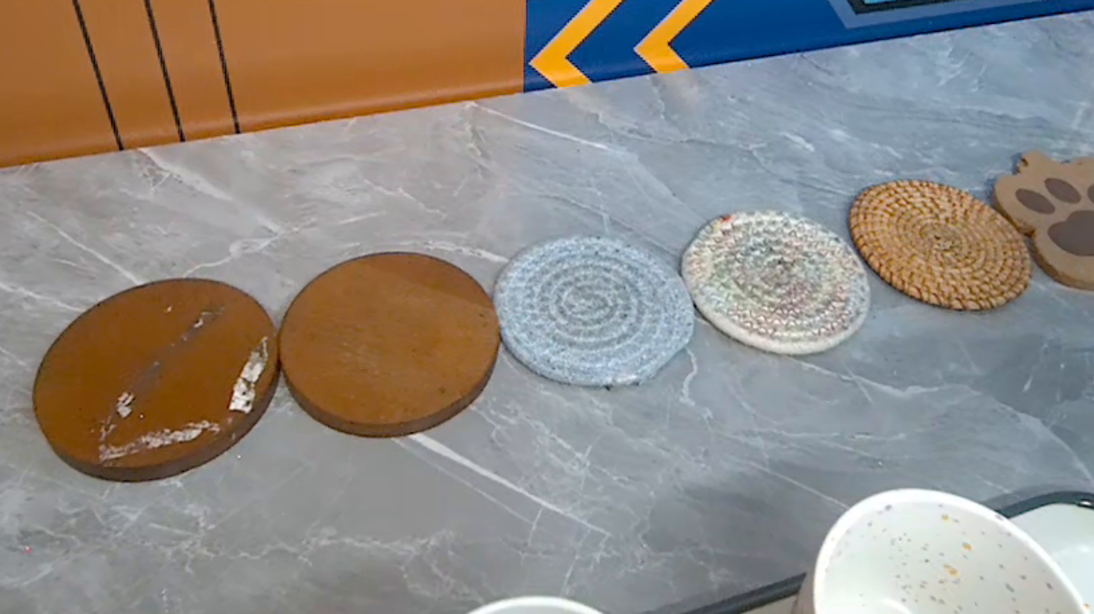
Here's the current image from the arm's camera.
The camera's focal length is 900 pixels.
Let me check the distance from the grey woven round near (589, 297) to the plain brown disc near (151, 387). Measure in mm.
About 220 mm.

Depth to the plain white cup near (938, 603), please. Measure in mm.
335 mm or so.

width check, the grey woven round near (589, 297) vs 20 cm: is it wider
no

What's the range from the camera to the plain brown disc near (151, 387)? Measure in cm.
It's about 42.3 cm away.

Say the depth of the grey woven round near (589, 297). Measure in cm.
Roughly 49.1 cm from the viewpoint.

